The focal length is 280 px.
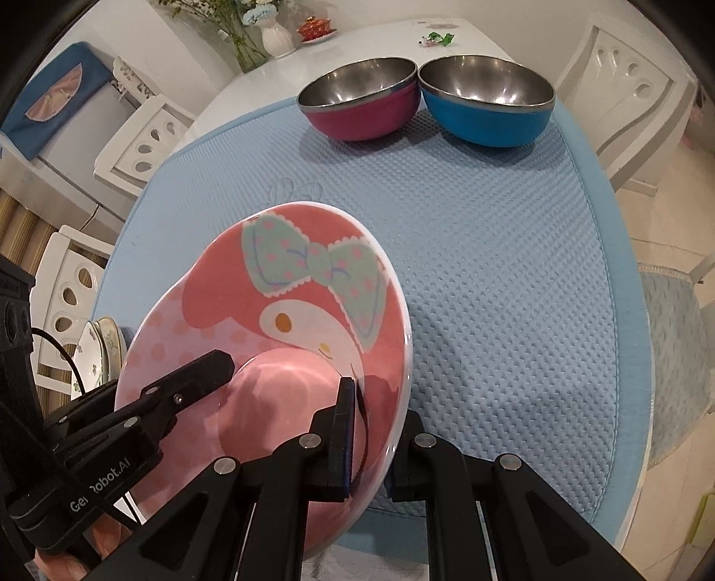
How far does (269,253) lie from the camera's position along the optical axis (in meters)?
0.123

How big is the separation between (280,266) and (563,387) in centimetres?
16.7

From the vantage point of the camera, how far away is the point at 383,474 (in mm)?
68

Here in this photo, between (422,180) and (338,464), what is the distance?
0.653ft

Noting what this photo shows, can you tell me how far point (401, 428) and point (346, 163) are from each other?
9.08 inches

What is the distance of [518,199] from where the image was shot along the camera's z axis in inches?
6.43

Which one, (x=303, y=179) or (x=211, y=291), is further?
(x=303, y=179)

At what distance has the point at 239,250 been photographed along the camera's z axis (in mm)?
123

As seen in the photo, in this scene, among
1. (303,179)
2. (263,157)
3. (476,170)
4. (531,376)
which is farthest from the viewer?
(263,157)

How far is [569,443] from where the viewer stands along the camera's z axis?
0.360 ft

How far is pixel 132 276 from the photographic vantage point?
300 mm

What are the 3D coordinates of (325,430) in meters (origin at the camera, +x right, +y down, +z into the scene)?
(-0.012, 0.039, 0.089)

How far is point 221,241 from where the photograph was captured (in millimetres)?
118

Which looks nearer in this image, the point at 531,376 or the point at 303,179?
the point at 531,376

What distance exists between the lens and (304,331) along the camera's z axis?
14.9 cm

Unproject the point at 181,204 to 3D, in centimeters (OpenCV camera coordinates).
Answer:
(-25.3, -16.0, 30.6)

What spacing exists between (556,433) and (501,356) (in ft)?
0.191

